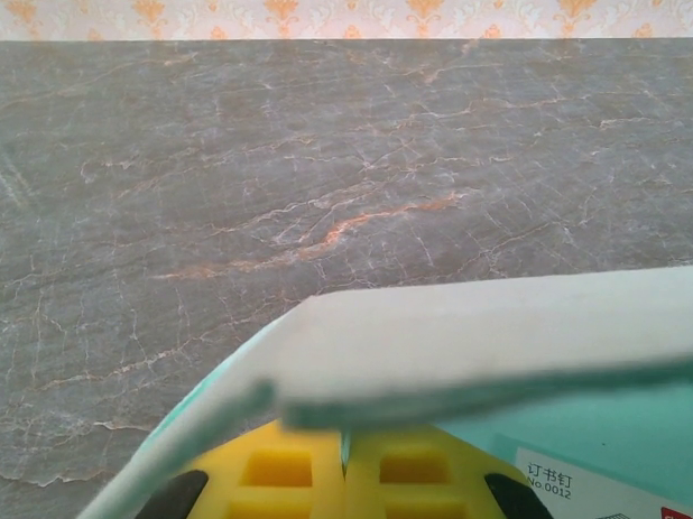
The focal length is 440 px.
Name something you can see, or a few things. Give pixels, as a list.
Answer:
- white printed label [592, 498]

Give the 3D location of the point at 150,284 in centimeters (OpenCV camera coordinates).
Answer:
(-10.2, 1.3, 22.8)

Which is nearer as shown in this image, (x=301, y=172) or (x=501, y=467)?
(x=501, y=467)

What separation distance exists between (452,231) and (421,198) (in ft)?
0.106

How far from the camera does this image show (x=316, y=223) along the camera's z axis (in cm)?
25.5

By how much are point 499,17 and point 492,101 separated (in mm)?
151

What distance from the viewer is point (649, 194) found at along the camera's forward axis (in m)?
0.263

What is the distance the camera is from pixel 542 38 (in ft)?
1.378

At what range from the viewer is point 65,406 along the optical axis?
0.599 feet

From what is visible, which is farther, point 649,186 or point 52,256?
point 649,186

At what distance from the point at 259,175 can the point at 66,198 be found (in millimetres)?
124

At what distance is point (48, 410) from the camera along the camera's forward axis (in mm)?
182

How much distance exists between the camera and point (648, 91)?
0.346 metres

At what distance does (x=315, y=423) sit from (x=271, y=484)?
1.3 cm

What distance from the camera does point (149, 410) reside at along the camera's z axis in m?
0.180

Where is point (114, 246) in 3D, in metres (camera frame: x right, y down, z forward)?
(-0.132, -0.008, 0.248)

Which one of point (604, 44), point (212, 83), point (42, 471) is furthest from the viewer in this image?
point (604, 44)

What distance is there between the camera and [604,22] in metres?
0.429
